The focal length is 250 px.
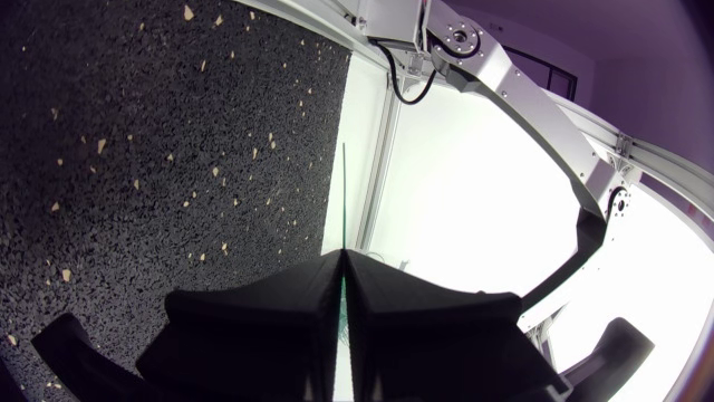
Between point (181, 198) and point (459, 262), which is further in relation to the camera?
point (459, 262)

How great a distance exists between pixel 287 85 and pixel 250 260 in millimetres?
148

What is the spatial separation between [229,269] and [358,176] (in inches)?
16.62

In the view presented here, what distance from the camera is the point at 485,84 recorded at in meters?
0.210

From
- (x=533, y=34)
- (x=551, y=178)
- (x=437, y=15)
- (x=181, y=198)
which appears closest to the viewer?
(x=181, y=198)

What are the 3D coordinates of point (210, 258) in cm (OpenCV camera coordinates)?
(-9.2, 4.7, 15.0)

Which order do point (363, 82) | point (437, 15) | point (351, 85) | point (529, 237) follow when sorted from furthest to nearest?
1. point (529, 237)
2. point (363, 82)
3. point (351, 85)
4. point (437, 15)

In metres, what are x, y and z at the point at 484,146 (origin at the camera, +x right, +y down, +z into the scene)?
(0.371, -0.112, 0.604)

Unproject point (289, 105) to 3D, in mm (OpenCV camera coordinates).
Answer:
(-46, -68, 196)

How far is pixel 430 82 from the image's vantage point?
0.302 meters

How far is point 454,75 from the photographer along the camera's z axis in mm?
226

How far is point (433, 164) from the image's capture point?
2.202 ft

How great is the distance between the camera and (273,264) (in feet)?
0.806

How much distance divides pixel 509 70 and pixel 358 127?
0.969 feet

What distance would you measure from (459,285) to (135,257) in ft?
2.904

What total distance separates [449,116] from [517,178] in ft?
0.863

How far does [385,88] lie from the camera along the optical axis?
58.7cm

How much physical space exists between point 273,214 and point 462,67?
0.226 m

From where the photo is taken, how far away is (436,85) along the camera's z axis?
0.588m

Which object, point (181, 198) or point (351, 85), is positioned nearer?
point (181, 198)

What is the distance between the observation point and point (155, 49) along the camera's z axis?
0.240 feet

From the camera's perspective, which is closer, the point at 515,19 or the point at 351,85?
the point at 351,85

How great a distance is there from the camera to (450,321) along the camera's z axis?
38 mm
